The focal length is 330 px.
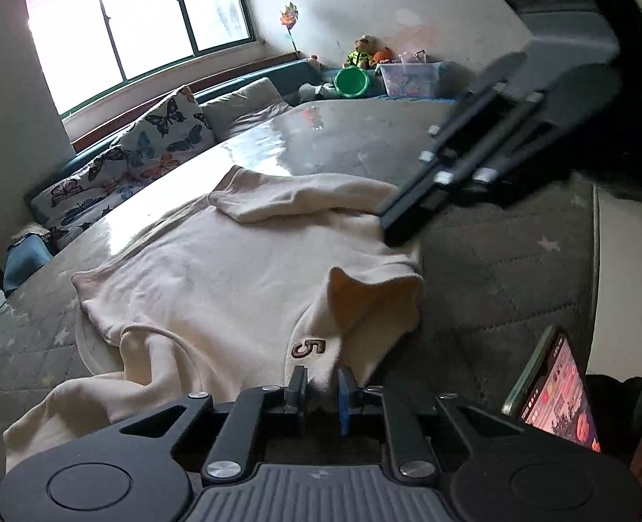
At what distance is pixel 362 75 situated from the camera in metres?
2.073

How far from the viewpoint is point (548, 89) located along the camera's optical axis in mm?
113

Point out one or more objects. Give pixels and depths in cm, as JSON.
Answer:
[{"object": "phone", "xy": [560, 395], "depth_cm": 12.2}, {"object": "grey quilted mattress", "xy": [507, 265], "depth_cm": 22.5}, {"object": "cream sweatshirt", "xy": [212, 274], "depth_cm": 29.3}, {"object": "toy box", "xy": [413, 78], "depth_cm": 183.3}]

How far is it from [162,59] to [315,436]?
3125 millimetres

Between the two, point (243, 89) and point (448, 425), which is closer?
point (448, 425)

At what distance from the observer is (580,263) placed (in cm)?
20.8

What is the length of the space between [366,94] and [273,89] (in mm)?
642

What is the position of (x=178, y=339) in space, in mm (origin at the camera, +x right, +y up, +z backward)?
(-96, -51, -205)

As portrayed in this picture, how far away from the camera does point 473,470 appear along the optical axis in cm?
5.3

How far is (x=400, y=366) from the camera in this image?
7.00 inches

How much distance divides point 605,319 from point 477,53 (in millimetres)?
2175

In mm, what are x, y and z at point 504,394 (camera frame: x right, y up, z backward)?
(100, -70, -150)

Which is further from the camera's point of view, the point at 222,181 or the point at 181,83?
the point at 181,83

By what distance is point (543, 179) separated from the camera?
0.109 meters

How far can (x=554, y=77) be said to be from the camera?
112mm

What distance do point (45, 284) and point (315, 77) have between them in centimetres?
257.4

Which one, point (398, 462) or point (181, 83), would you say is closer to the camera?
point (398, 462)

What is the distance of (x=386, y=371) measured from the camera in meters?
0.175
